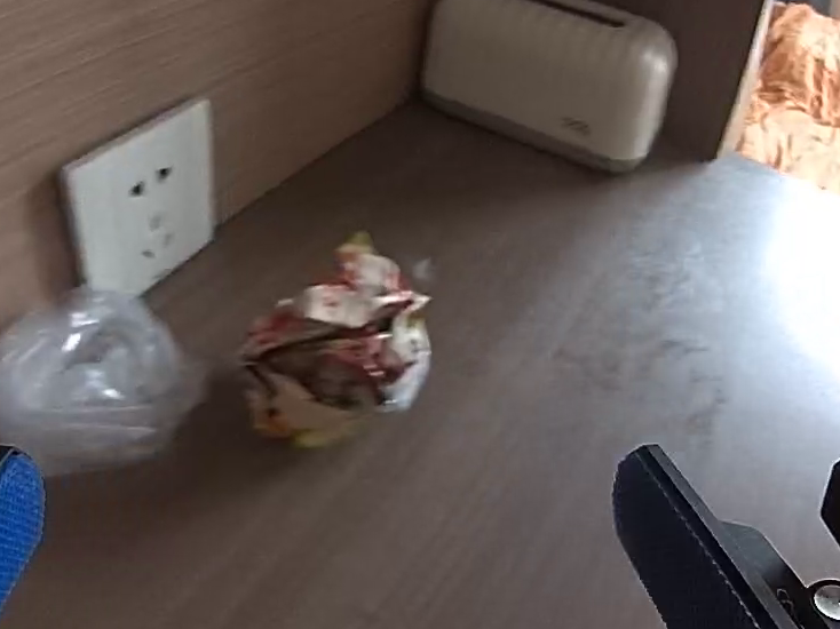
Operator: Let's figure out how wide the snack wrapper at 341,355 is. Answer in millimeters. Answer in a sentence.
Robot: For the snack wrapper at 341,355, the width is 55 mm.
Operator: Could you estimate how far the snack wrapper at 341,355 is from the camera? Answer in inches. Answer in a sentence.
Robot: The depth of the snack wrapper at 341,355 is 10 in.
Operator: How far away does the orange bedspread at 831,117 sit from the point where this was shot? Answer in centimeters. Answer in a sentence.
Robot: The orange bedspread at 831,117 lies at roughly 124 cm from the camera.
